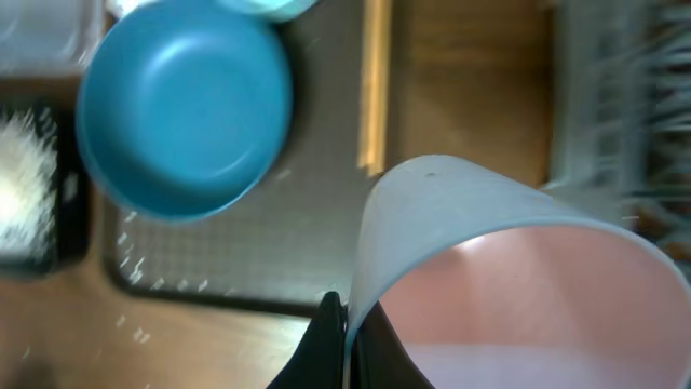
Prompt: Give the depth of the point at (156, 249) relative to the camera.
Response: Around 363 millimeters

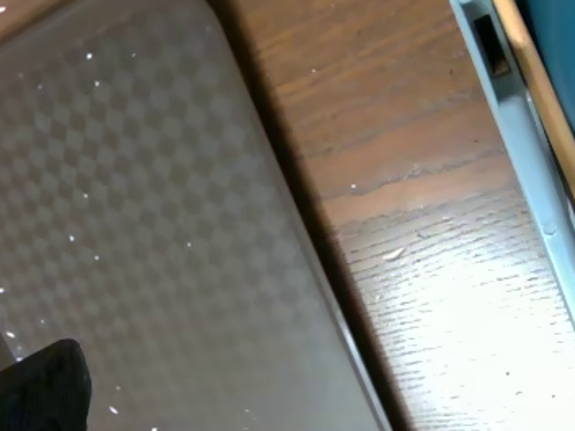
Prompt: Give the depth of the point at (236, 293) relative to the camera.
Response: Around 329 millimeters

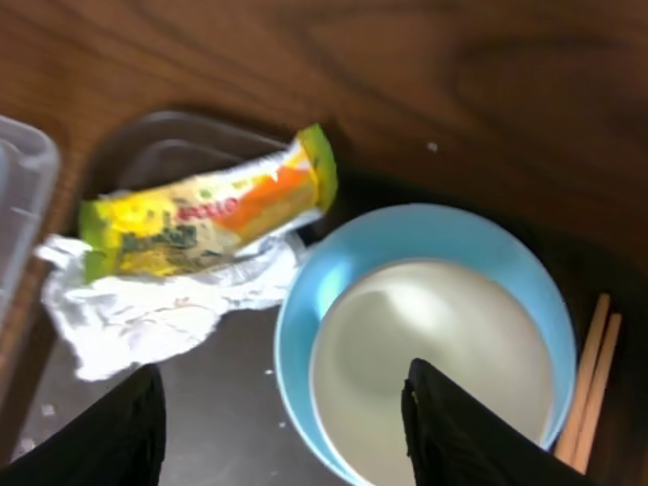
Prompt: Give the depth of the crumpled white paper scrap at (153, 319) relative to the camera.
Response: Around 204 millimeters

